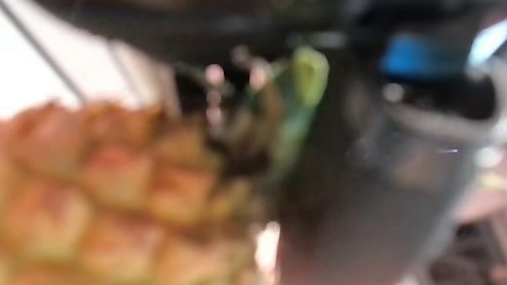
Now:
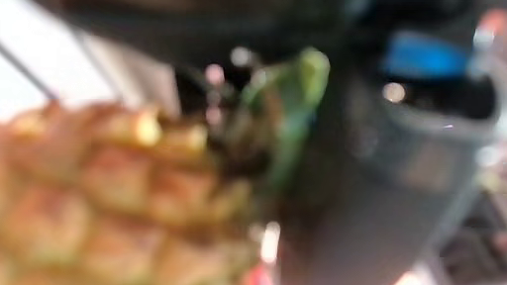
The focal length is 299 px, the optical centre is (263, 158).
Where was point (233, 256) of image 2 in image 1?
moved
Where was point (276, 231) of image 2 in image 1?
moved
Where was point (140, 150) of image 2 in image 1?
moved
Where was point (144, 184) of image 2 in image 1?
moved
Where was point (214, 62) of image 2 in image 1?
on the gripper
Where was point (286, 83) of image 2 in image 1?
on the gripper
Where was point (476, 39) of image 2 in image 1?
on the gripper
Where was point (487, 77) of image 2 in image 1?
on the gripper
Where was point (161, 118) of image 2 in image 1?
on the gripper
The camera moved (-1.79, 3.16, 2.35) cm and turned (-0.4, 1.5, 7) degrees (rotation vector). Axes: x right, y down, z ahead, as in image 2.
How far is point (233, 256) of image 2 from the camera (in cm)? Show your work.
Same point in image 1: it moved, so can't triangulate
Depth ≈ 7.6 cm
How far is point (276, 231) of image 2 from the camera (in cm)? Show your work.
Same point in image 1: it moved, so can't triangulate
Depth ≈ 7.5 cm
